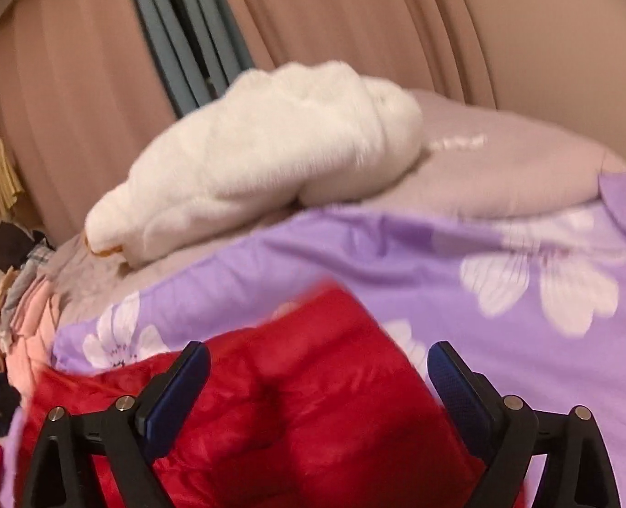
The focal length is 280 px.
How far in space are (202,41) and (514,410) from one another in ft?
3.970

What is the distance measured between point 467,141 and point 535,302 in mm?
292

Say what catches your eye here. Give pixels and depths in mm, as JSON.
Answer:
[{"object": "purple floral duvet", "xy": [527, 364], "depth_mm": 155}]

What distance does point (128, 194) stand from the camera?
384 millimetres

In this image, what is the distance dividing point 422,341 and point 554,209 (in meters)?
0.239

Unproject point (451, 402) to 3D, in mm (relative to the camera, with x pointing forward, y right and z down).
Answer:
(84, 51, 54)

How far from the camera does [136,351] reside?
341mm

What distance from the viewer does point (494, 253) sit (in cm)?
24.3

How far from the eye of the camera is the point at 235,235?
358 mm

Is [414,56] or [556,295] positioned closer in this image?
[556,295]

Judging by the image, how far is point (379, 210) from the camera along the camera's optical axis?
267mm

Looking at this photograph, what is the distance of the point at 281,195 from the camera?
12.92 inches

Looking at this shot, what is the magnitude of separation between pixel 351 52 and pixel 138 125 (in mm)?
898

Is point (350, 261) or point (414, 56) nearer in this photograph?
point (350, 261)

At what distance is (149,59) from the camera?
784 millimetres

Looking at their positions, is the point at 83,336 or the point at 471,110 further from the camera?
the point at 471,110

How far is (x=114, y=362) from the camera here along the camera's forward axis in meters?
0.345

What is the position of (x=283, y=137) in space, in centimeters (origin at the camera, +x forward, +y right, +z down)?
(30.8, -3.5, -13.6)
